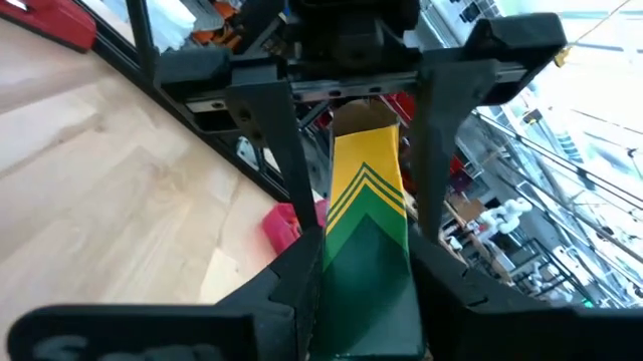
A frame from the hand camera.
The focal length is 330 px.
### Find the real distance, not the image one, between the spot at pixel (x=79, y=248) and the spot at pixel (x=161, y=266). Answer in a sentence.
The vector from the spot at pixel (x=79, y=248) to the spot at pixel (x=161, y=266) has a length of 7.1 centimetres.

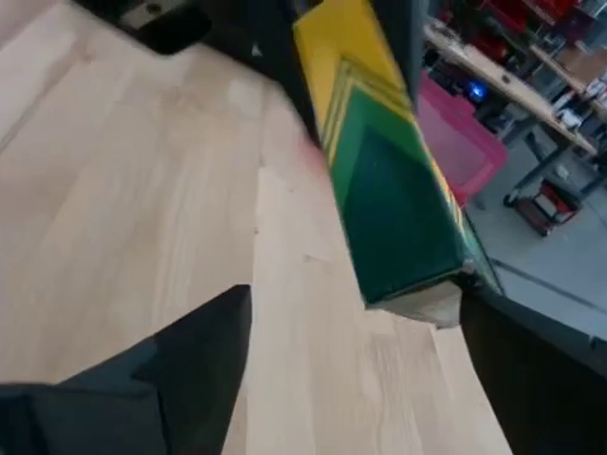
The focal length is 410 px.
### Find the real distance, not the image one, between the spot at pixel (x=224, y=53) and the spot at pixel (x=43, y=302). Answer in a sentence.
The vector from the spot at pixel (x=224, y=53) to the spot at pixel (x=43, y=302) has a length of 41.7 centimetres.

